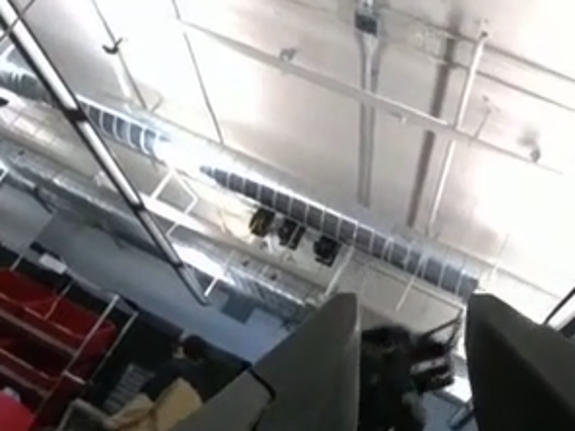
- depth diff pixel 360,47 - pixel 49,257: -2.36 metres
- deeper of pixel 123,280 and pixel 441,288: Pixel 123,280
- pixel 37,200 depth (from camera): 5.50 metres
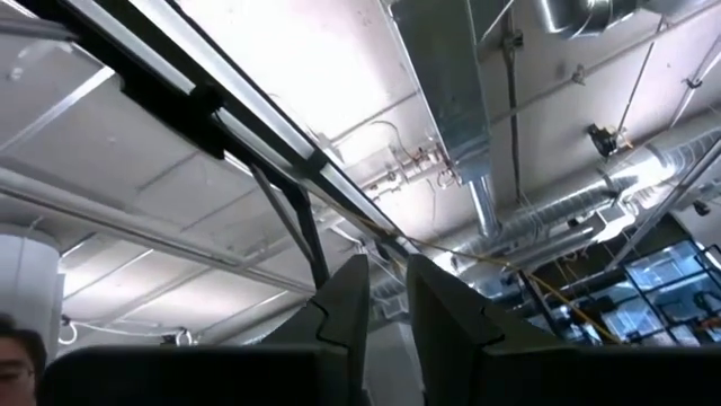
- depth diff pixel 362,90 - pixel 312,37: 0.44 metres
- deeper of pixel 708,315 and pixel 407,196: Pixel 708,315
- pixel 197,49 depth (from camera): 1.06 metres
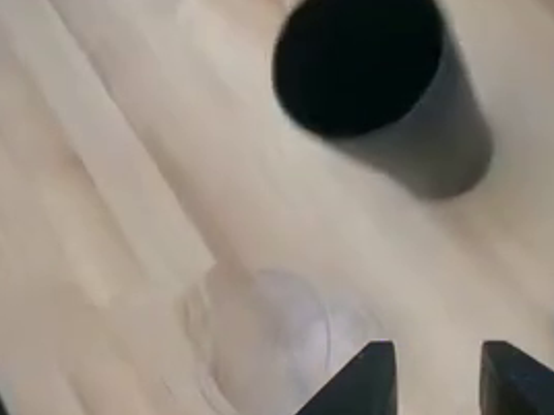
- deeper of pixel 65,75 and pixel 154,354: Pixel 65,75
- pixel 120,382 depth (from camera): 0.45 metres
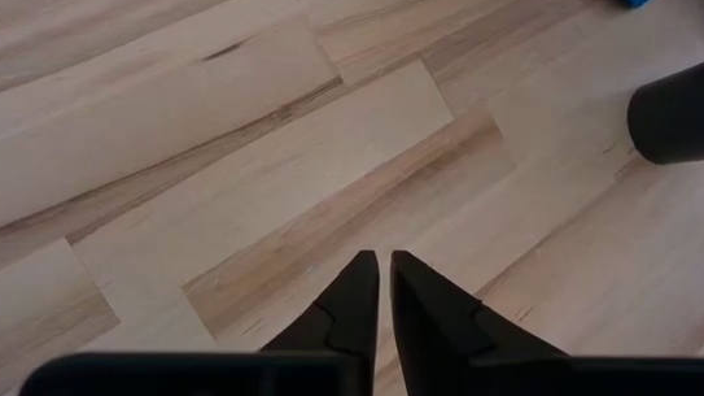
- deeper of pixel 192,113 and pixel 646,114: Pixel 646,114
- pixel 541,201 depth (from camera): 0.27 metres
